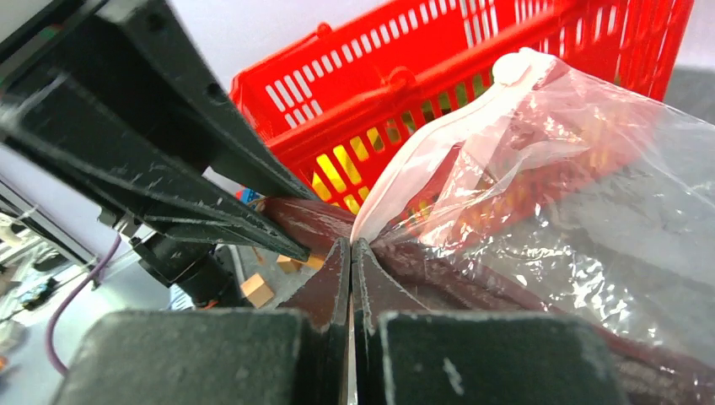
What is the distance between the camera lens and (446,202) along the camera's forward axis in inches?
5.65

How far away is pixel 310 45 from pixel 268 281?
34.6 cm

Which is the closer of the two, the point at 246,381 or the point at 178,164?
the point at 246,381

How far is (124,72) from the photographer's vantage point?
0.434ft

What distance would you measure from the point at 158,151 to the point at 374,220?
8.8cm

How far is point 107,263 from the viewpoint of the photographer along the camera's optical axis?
30.02 inches

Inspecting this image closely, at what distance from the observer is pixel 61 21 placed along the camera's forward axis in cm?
12.3

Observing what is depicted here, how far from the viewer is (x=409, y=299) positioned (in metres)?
0.086

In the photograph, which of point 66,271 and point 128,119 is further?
point 66,271

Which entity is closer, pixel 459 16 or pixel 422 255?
pixel 422 255

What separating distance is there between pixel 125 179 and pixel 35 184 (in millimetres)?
719

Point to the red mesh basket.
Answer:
(473,67)

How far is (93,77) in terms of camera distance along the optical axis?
12.5 centimetres

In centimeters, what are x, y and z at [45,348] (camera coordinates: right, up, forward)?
(-53.8, -25.1, 62.7)

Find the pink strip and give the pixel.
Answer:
(405,169)

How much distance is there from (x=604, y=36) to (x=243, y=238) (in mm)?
336

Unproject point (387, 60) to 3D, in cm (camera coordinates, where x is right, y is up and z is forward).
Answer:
(4.8, 21.8, 55.2)

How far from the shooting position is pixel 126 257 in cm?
75.5

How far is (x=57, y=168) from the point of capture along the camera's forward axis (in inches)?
5.45
